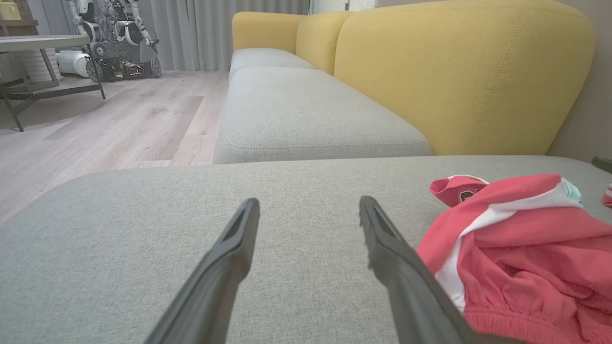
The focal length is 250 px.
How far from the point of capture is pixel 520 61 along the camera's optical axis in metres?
0.533

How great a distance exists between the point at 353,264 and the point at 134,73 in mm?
3266

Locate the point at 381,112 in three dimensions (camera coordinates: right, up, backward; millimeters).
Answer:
(227, 179, -773)

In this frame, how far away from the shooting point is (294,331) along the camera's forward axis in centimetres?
17.7

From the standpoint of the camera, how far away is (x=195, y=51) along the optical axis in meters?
3.266

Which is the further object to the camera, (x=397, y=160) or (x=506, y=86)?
(x=506, y=86)

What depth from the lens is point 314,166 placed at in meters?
0.414

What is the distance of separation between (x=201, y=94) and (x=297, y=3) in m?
1.949

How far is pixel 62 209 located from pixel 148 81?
9.512ft

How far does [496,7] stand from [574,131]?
389mm

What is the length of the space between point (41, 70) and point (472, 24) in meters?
3.364

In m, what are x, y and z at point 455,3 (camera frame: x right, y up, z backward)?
(0.418, 0.472, -0.705)

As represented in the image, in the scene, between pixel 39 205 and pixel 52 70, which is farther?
pixel 52 70

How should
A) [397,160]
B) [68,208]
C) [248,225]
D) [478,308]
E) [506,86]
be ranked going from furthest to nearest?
1. [506,86]
2. [397,160]
3. [68,208]
4. [478,308]
5. [248,225]

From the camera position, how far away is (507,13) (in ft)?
1.770

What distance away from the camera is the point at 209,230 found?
0.858 ft

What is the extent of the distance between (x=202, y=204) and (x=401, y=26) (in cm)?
91.6

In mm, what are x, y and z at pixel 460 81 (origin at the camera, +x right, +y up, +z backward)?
(385, 226, -630)

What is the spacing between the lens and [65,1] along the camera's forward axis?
2.619 meters

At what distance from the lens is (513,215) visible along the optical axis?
0.202 metres

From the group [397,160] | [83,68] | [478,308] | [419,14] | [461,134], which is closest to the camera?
[478,308]

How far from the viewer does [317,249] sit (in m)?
0.244
